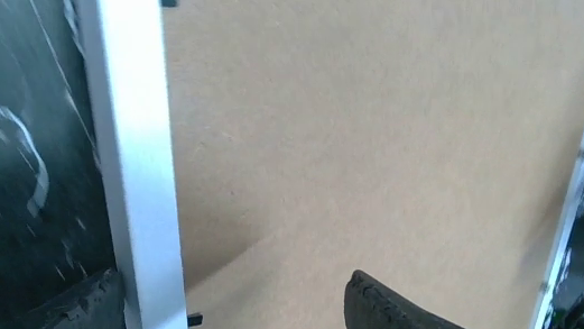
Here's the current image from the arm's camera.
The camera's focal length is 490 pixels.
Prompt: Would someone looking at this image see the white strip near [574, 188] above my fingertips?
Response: yes

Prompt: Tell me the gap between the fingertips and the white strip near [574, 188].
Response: 342 mm

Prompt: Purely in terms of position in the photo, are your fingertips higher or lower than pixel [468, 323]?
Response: higher

